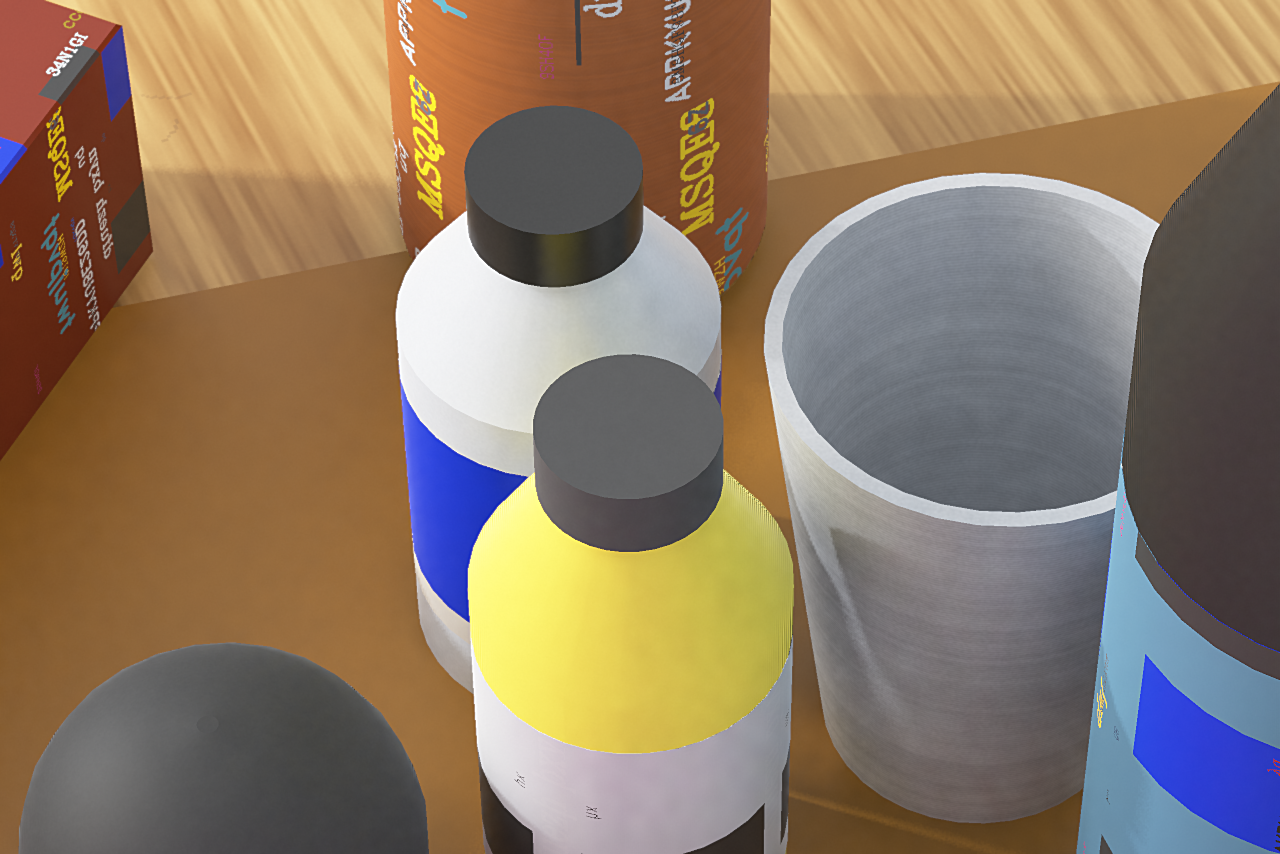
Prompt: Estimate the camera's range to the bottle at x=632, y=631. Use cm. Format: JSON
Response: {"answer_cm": 69.8}

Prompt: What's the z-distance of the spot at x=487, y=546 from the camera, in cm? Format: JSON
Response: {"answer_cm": 71.7}

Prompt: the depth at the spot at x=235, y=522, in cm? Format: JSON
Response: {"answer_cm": 84.1}

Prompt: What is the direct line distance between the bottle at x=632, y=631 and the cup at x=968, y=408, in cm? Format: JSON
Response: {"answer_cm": 11.9}

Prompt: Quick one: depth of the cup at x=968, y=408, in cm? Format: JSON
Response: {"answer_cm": 79.5}

